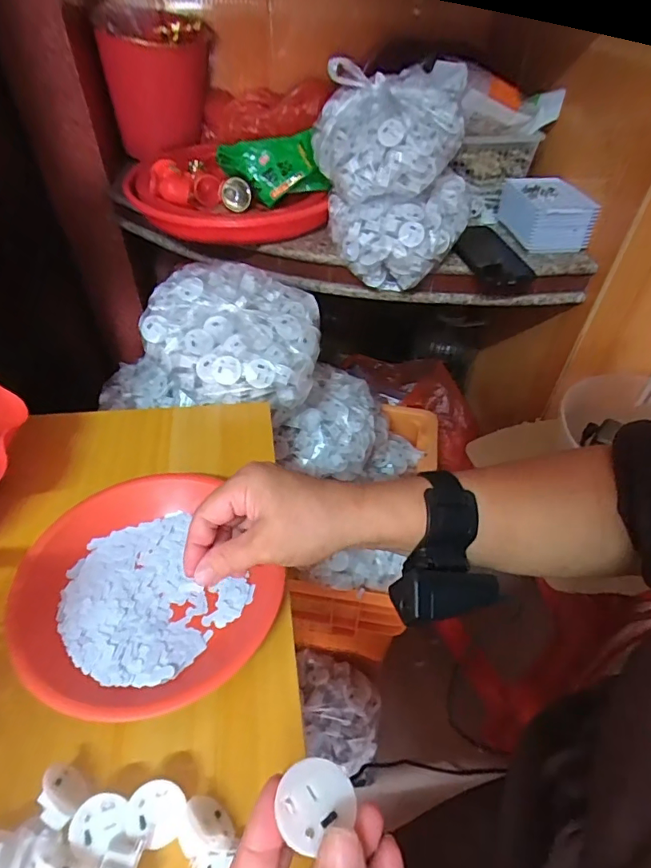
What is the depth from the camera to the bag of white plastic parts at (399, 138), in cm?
60.0
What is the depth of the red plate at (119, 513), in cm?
37.0
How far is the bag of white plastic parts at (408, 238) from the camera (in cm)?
65.6
